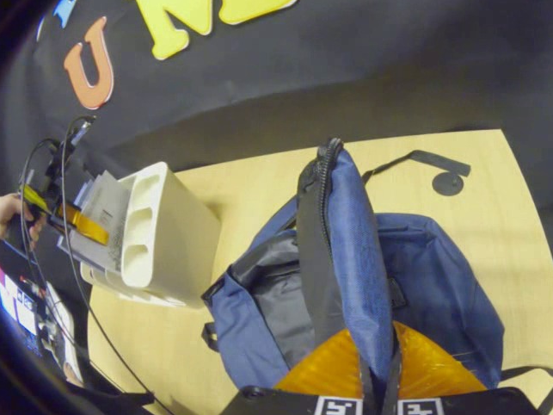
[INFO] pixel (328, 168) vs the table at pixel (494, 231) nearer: pixel (328, 168)
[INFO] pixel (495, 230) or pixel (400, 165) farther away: pixel (400, 165)
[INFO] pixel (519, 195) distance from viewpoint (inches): 13.5
